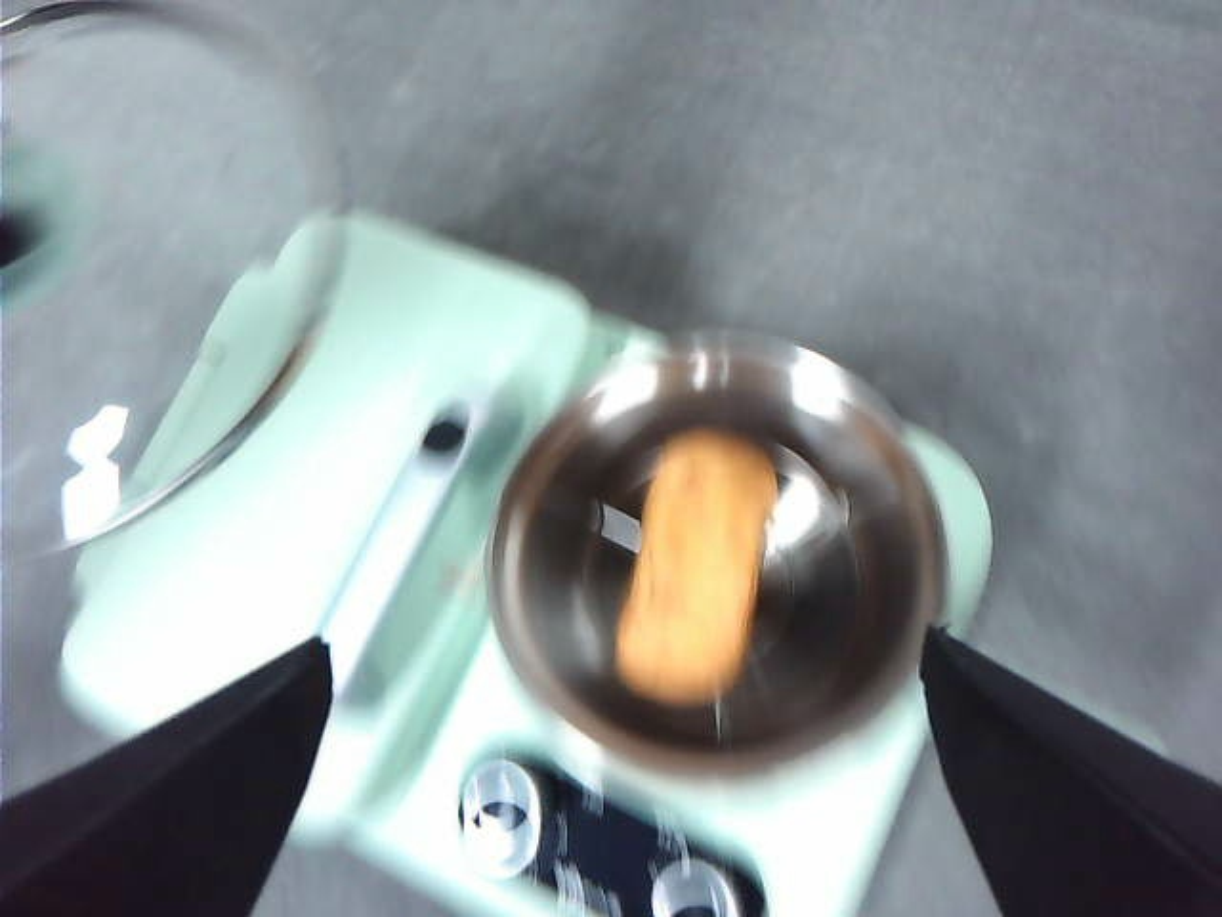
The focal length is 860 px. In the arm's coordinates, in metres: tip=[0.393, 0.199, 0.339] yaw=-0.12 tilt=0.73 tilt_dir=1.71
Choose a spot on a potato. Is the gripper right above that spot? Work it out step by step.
Potato: at (697, 558)
Going straight down, the gripper lands at: (744, 714)
Error right in the image: about -0.013 m
Error up in the image: about 0.050 m
Image right, in the arm's axes = (cos(yaw), sin(yaw)) = (cos(-0.12), sin(-0.12)) = (0.993, -0.120)
Image up, in the arm's axes = (-sin(yaw), cos(yaw)) = (0.120, 0.993)
Move = error right * image right + error up * image up = -0.013 * (0.993, -0.120) + 0.050 * (0.120, 0.993) = (-0.007, 0.051) m
Goal = tip + move = (0.393, 0.199) + (-0.007, 0.051) = (0.386, 0.250) m
Distance to move = sqrt((-0.007)^2 + 0.051^2) = 0.051 m
Lined up (within 0.02 m)? 0.051 >= 0.02, so no
